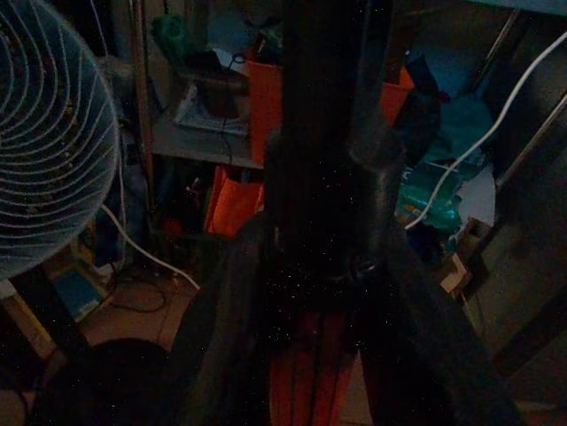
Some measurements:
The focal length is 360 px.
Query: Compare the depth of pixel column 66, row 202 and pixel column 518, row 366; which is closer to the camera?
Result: Pixel column 66, row 202
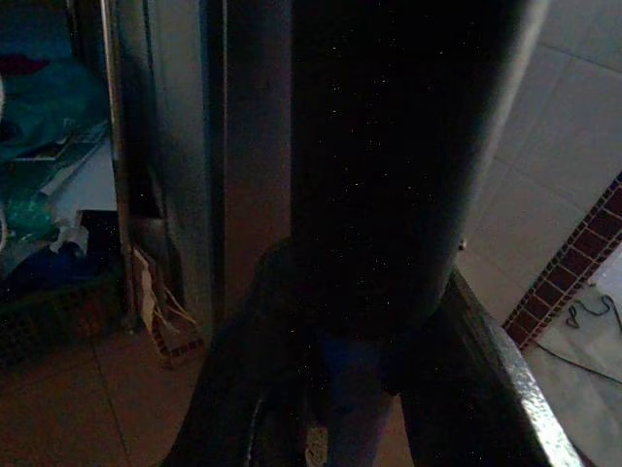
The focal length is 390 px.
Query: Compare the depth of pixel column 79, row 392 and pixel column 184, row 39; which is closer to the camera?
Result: Pixel column 184, row 39
